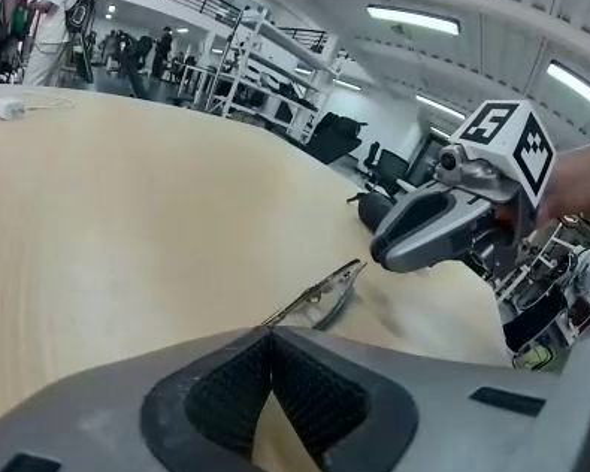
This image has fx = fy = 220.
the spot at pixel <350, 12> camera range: 272.5 centimetres
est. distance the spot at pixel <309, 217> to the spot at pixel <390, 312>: 17.8 centimetres
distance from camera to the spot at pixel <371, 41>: 348.2 centimetres
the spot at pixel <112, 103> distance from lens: 38.4 centimetres
